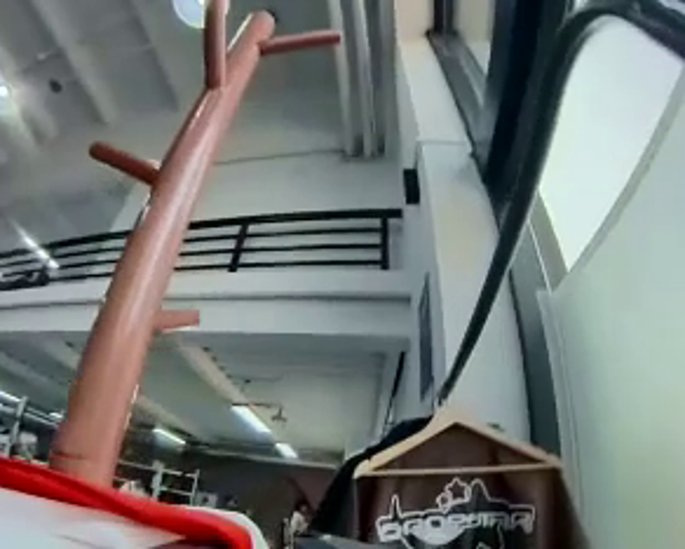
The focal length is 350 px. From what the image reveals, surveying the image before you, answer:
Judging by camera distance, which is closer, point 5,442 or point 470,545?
point 470,545

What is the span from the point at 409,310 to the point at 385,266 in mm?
600

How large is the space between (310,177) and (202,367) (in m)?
2.31

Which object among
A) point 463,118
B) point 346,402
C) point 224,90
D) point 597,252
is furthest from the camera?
point 346,402

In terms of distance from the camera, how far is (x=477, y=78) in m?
2.17

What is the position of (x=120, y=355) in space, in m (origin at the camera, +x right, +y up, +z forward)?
(-0.107, -0.036, 0.147)

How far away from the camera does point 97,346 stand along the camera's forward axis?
14.4 cm

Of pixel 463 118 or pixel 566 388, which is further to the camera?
pixel 463 118

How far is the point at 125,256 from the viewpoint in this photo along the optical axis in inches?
6.98

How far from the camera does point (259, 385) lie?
401.9 centimetres

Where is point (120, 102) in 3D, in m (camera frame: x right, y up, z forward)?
(-3.063, 2.693, 4.515)

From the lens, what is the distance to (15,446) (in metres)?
2.05

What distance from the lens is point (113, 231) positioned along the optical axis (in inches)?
142.64

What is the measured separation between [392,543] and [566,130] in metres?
1.25

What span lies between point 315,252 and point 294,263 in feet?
0.69

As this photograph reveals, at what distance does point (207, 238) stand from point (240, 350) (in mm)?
1165

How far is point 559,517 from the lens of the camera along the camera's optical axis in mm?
550

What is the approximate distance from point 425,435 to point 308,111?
4.41 metres

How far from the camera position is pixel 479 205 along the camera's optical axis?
149.7 cm

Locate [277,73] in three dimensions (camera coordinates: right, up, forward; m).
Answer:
(-0.710, 2.517, 4.274)

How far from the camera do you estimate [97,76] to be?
413.4 cm

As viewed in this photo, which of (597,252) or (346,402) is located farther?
(346,402)

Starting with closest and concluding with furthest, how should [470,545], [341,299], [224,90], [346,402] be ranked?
1. [224,90]
2. [470,545]
3. [341,299]
4. [346,402]
